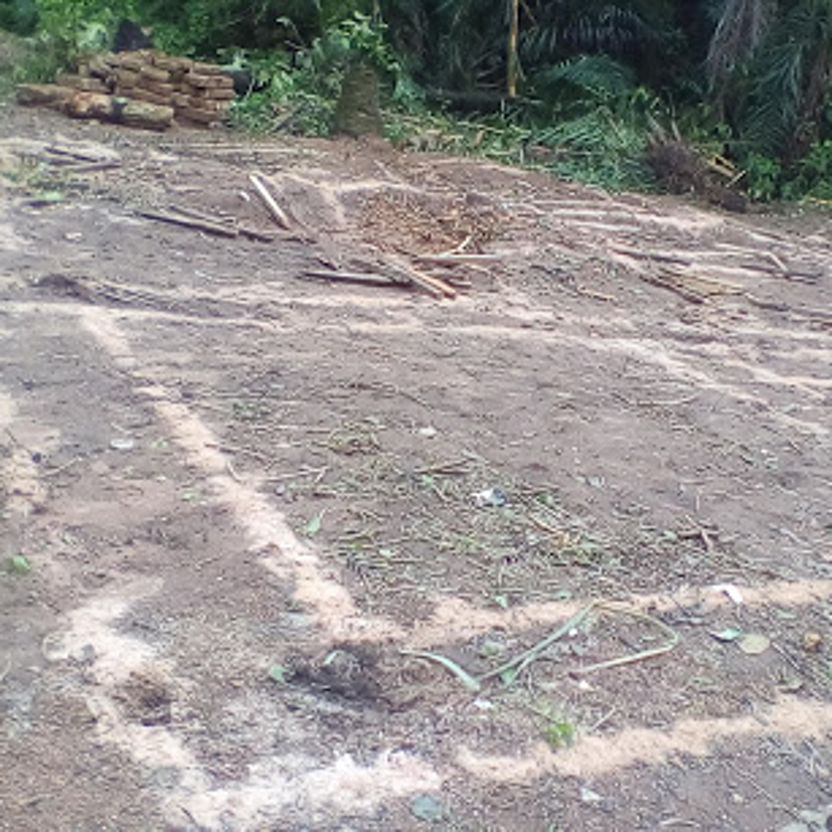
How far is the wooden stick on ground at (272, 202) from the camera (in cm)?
708.2
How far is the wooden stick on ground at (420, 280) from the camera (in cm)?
631.6
